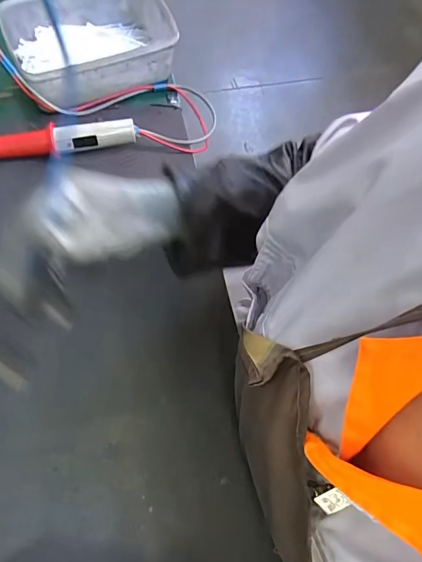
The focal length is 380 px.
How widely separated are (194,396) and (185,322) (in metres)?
0.087

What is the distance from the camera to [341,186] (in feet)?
0.812

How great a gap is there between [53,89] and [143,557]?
572 millimetres

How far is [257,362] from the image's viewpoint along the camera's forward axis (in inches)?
10.85

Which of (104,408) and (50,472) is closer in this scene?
(50,472)

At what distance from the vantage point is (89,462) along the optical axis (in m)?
0.373

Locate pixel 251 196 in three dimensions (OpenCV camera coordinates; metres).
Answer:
(0.035, -0.077, 0.374)

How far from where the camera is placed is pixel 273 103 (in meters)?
1.721

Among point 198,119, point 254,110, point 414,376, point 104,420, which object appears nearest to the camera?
point 414,376

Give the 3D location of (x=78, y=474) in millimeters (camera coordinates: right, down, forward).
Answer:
(-138, 202, 368)

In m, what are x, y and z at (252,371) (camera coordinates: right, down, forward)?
(0.028, 0.065, 0.272)

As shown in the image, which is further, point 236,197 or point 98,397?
point 98,397

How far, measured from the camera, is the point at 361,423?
20.9 centimetres

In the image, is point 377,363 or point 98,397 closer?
point 377,363

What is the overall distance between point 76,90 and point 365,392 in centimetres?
52.7

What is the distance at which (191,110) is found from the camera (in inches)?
23.32

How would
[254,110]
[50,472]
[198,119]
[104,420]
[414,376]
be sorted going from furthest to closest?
1. [254,110]
2. [198,119]
3. [104,420]
4. [50,472]
5. [414,376]

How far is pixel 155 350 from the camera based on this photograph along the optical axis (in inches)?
17.50

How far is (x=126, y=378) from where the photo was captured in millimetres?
430

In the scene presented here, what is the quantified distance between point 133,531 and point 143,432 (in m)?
0.096

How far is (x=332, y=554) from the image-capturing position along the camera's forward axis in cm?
20.9

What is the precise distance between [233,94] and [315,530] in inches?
66.42

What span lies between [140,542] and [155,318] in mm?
234
